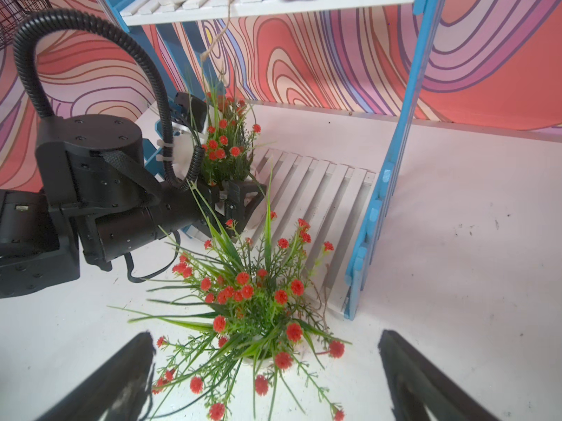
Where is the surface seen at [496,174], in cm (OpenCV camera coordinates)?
(32.4, -5.0, 37.1)

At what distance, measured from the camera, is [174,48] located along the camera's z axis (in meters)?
0.308

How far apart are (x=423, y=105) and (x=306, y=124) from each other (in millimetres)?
221

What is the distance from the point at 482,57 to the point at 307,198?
32.8 centimetres

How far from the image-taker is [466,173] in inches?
15.04

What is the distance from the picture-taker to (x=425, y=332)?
11.20 inches

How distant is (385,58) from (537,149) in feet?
0.882

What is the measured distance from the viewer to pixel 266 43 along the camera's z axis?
50.4cm

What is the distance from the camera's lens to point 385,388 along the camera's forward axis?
26.5 centimetres

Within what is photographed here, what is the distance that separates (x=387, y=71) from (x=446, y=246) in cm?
30.5

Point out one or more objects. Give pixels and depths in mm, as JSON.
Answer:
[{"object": "red-orange plant", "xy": [225, 146], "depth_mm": 286}]

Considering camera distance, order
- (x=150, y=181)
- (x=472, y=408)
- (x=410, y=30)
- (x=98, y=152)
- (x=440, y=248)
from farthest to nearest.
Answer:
(x=410, y=30)
(x=440, y=248)
(x=150, y=181)
(x=98, y=152)
(x=472, y=408)

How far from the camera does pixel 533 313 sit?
0.907 ft

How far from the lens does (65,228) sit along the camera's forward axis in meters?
0.195

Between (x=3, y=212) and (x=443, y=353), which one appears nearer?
(x=3, y=212)

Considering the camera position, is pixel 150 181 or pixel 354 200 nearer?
pixel 150 181

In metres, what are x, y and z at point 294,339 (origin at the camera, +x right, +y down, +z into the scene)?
(0.008, 0.074, 0.146)

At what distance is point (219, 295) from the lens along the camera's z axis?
18.3 centimetres
